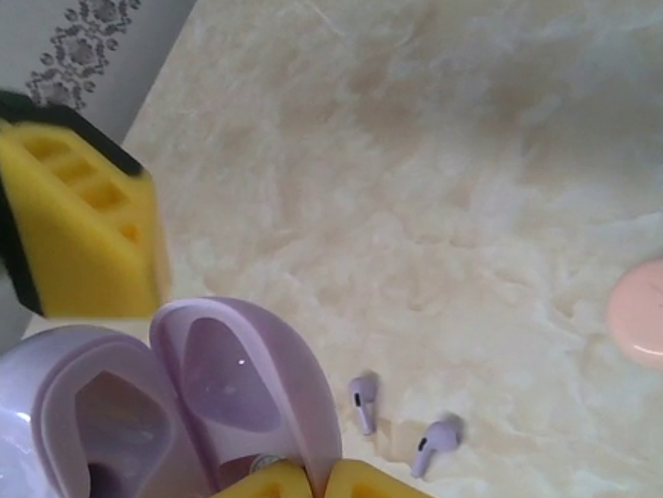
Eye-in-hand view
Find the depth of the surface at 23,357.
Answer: approx. 8.3 centimeters
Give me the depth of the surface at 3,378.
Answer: approx. 8.2 centimeters
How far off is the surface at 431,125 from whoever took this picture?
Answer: approx. 40.3 centimeters
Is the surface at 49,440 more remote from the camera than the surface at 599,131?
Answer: no
